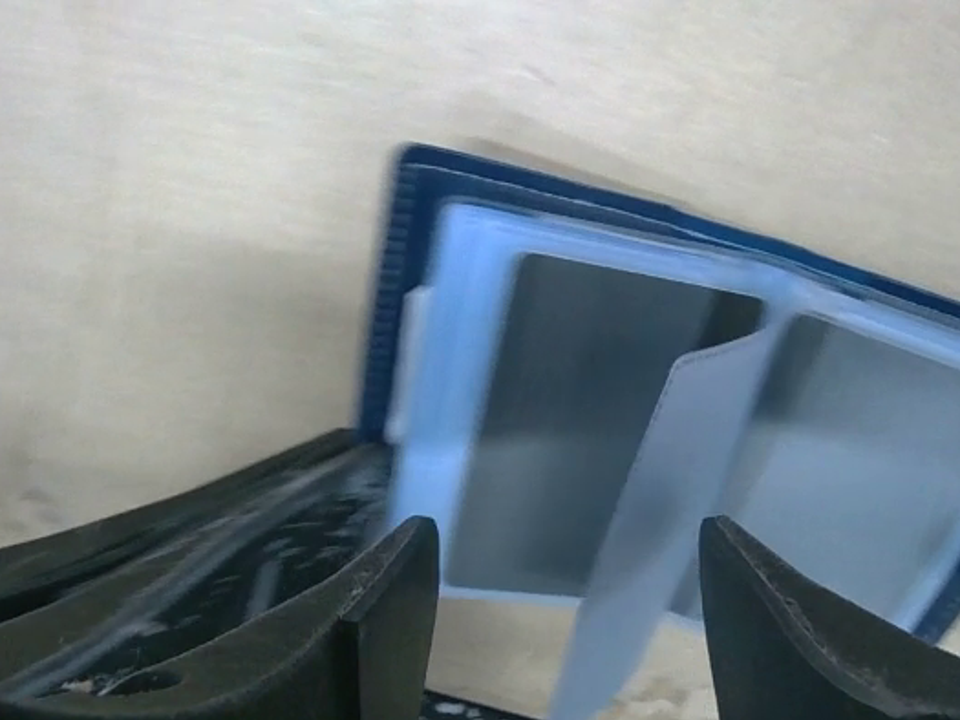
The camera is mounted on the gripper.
Would moving the gripper 2 centimetres in its pointing direction leave it still before the open card holder located at <573, 384>? Yes or no? Yes
sideways offset the open card holder located at <573, 384> vs gripper
In cm, please. Count left as positive. -0.1
